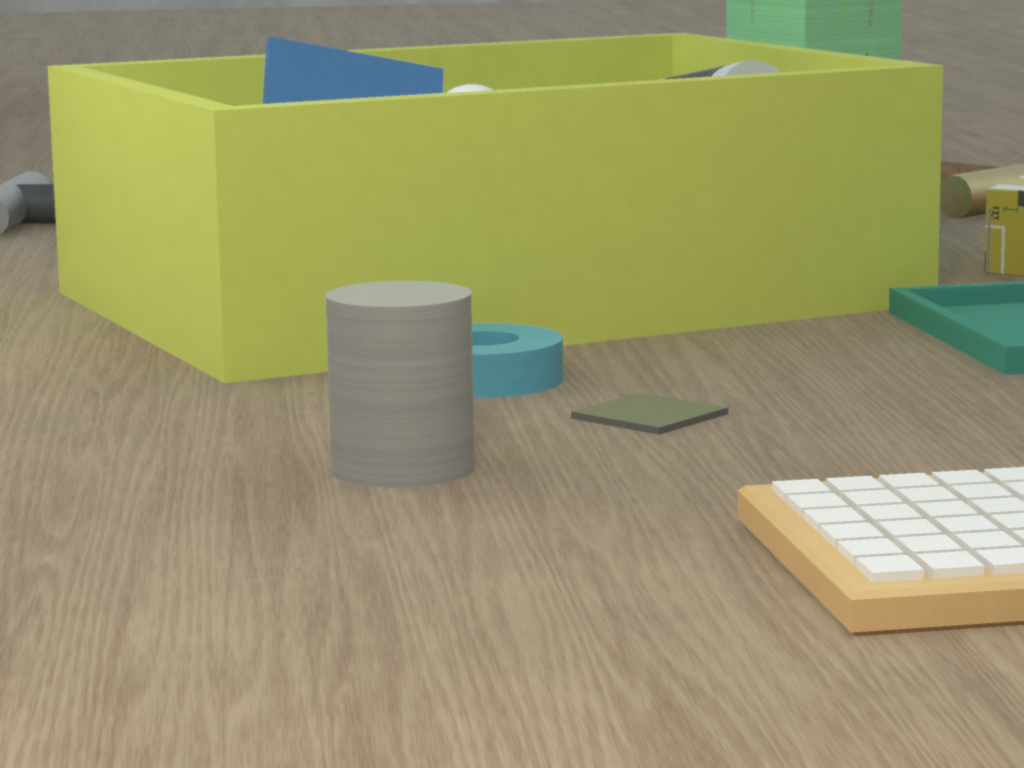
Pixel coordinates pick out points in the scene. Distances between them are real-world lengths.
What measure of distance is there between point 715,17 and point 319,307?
223.1 cm

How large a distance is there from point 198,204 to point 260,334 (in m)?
0.064

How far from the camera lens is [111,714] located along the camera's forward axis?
684mm

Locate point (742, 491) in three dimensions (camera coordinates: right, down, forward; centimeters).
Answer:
(7.9, 3.7, 85.8)

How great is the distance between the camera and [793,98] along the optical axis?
1.202m

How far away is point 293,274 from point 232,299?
0.099 ft

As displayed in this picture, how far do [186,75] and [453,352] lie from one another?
1.505 feet

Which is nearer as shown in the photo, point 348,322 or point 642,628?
point 642,628

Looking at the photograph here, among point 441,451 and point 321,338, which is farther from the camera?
point 321,338

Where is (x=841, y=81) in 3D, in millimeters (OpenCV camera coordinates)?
(160, -147, 1213)

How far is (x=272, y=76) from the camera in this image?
125.5 cm

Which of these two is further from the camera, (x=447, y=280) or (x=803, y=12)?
(x=803, y=12)

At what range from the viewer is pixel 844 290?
4.056 feet

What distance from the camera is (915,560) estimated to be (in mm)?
769

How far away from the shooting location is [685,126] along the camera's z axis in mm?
1179

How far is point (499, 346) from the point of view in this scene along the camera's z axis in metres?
1.076

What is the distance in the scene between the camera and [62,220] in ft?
4.297
